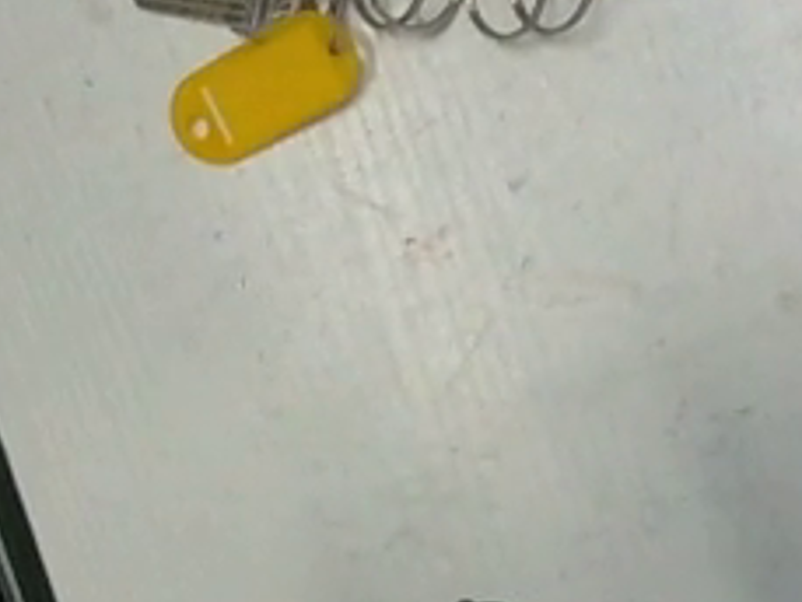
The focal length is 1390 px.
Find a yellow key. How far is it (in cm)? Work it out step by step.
Position in the image: (295, 71)
Opposite edges: (176, 137), (352, 42)
Size in pixels = sqrt((352 - 176)^2 + (137 - 42)^2) = 200 px
True size: about 4.7 cm
Distance = focal length * true size / size in pixels = 1390 * 4.7 / 200 = 32.7 cm
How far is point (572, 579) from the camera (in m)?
0.305
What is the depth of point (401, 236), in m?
0.310
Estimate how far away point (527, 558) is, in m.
0.309
